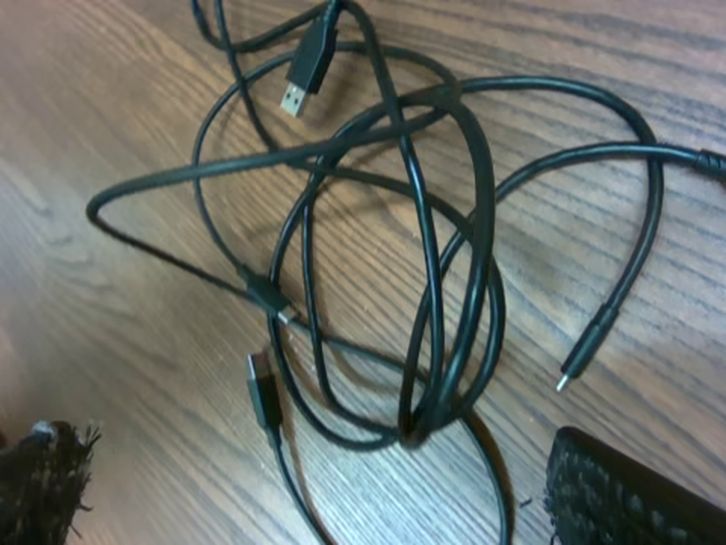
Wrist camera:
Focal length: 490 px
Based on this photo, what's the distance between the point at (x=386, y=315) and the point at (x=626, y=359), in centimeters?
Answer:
9.9 cm
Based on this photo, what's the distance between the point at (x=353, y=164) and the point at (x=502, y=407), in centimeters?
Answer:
13.2 cm
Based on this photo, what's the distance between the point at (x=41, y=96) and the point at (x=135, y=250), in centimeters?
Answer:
17.8 cm
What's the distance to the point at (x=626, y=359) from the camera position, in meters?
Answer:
0.191 m
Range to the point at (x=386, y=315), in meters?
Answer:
0.235 m
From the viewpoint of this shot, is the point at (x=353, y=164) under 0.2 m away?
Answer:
no
